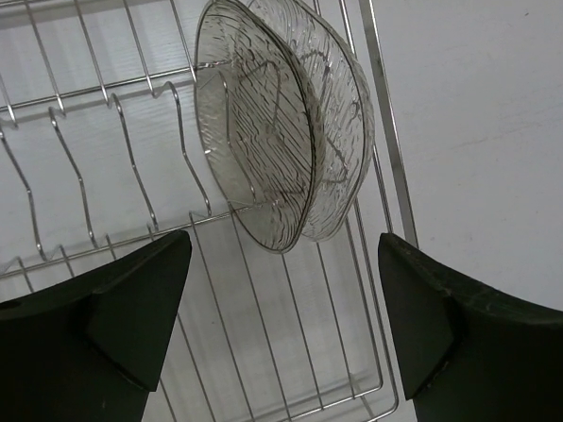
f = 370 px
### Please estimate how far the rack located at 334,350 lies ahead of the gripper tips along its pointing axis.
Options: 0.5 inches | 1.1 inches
1.1 inches

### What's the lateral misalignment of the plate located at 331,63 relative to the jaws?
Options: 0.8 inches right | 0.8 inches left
0.8 inches right

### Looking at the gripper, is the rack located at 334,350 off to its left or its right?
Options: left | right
right

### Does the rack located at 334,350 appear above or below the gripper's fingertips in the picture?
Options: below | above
below

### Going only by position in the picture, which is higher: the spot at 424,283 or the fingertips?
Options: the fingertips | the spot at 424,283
the fingertips

